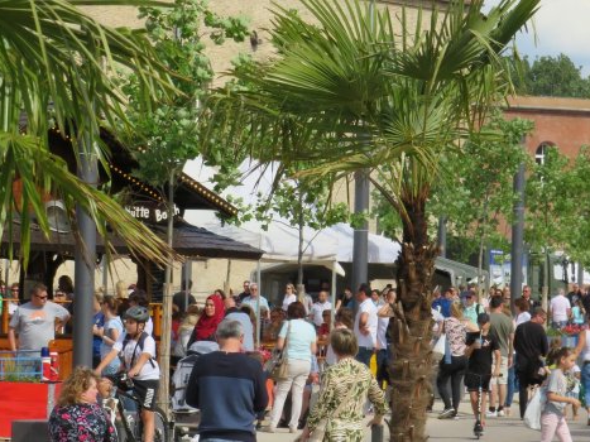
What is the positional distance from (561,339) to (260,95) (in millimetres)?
17019

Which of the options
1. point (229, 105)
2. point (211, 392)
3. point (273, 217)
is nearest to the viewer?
point (211, 392)

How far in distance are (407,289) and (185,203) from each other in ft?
35.6

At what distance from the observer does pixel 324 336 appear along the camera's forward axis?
27.0 m

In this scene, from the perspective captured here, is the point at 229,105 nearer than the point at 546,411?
Yes

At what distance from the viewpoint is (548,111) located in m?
78.3

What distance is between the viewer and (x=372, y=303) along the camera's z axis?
21.9m

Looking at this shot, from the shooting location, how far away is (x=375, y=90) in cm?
1283

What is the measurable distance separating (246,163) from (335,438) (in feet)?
43.2

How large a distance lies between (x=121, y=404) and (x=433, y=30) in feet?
16.2

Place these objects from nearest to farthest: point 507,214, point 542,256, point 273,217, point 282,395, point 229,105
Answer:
point 229,105
point 282,395
point 273,217
point 507,214
point 542,256

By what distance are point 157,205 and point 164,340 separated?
5.06 metres

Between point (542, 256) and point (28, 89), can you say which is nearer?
point (28, 89)

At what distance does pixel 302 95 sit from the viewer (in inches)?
502

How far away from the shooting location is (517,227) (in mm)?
36514

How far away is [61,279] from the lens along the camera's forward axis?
2679cm

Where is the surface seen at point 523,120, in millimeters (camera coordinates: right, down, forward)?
(5586, -2456, 40831)

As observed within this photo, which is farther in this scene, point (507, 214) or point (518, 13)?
point (507, 214)

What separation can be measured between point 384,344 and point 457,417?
140 cm

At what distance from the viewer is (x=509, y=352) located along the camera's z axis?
2251 cm

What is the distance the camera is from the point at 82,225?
13302mm

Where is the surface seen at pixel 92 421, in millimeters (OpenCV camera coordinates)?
(-1346, 1335, 11255)

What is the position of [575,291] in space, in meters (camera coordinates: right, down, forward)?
(7.54, 1.89, 44.88)
